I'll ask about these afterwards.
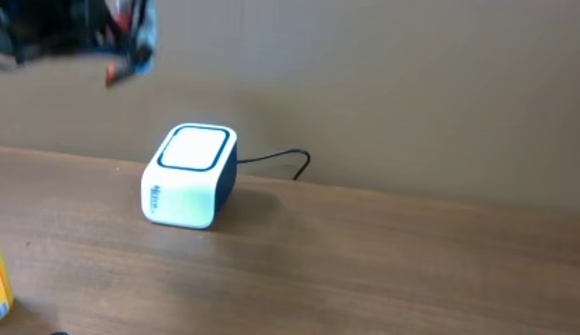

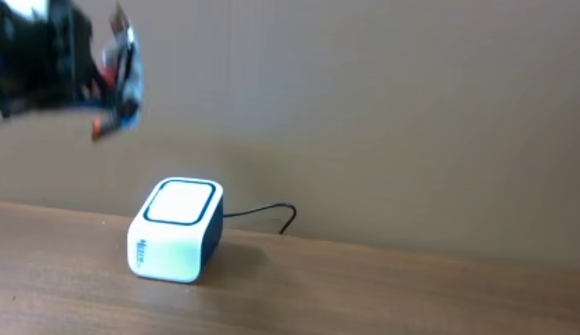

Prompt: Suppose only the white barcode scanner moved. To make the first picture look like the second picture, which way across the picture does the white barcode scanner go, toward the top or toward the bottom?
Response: toward the bottom

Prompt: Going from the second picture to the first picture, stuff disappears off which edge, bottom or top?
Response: top

